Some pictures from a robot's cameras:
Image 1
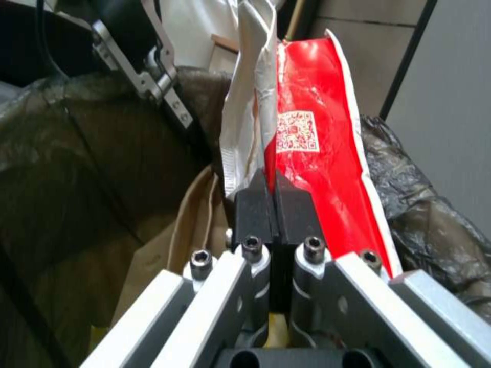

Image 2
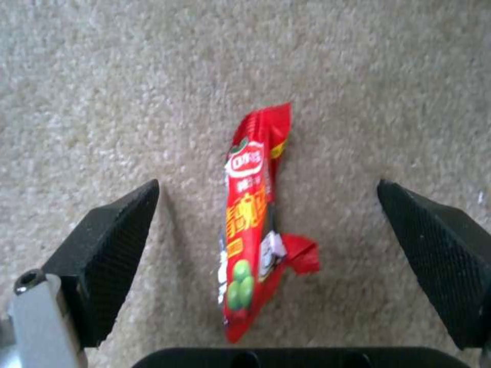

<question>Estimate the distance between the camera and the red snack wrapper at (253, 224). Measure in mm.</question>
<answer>about 103 mm</answer>
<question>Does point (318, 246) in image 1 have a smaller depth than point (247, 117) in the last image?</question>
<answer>yes</answer>
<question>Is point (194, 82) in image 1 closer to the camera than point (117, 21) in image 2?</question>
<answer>no</answer>
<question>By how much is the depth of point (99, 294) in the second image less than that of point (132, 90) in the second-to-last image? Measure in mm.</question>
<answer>109 mm</answer>
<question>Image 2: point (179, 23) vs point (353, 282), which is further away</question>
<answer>point (179, 23)</answer>
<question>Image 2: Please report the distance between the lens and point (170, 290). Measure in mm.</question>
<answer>about 118 mm</answer>
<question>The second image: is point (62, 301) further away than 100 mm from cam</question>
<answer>no</answer>
